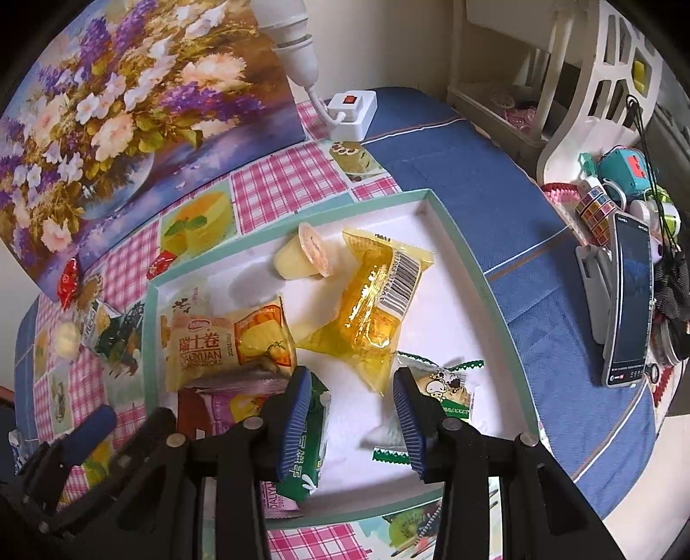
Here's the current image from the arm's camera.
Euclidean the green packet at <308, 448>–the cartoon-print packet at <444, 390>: 9 cm
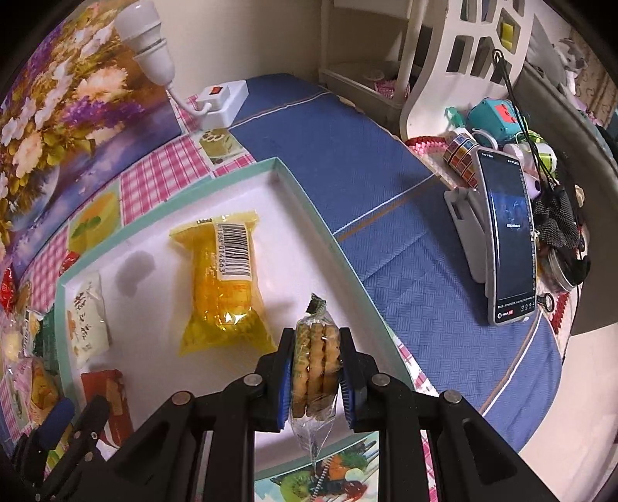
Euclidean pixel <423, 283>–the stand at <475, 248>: 8 cm
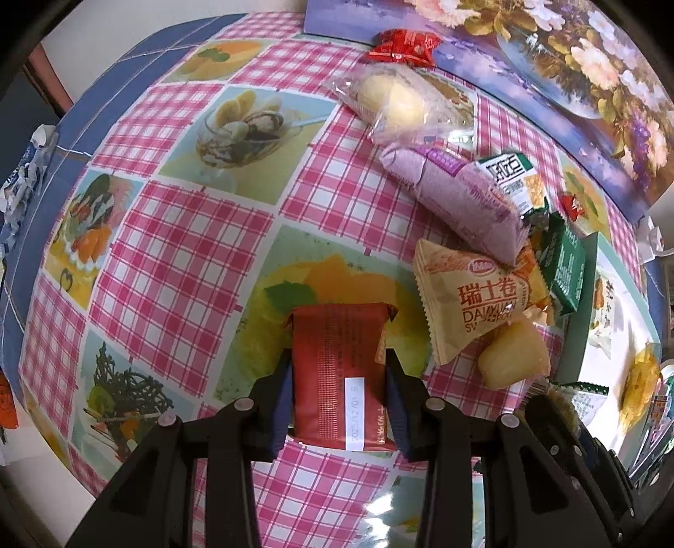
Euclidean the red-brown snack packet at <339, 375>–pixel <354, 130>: 18 cm
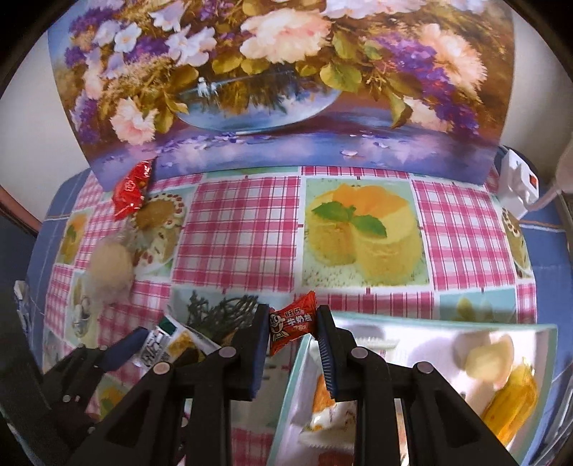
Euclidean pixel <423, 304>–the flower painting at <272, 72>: 24 cm
